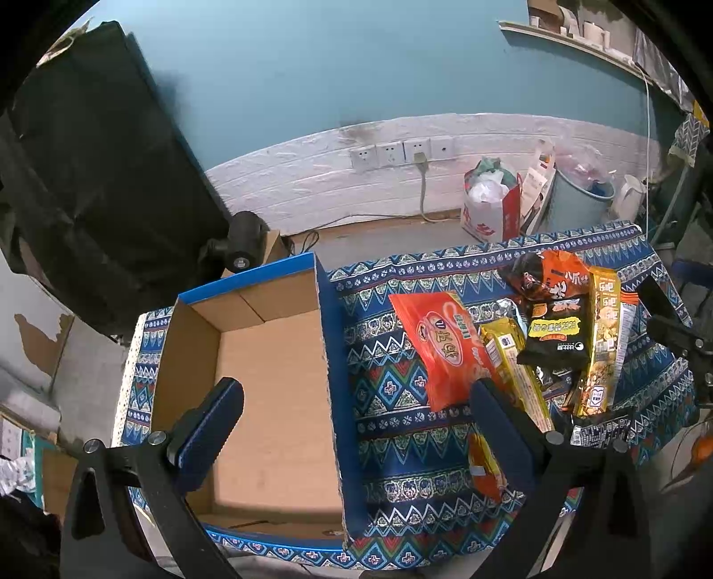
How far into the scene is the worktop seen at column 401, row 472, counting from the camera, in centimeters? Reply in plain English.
The depth of the worktop seen at column 401, row 472 is 25 centimetres.
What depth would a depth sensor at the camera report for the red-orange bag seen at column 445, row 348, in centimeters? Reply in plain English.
The z-distance from the camera to the red-orange bag seen at column 445, row 348 is 29 centimetres.
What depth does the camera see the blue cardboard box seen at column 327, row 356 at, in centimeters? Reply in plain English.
As far as I can tell, the blue cardboard box seen at column 327, row 356 is 24 centimetres from the camera.
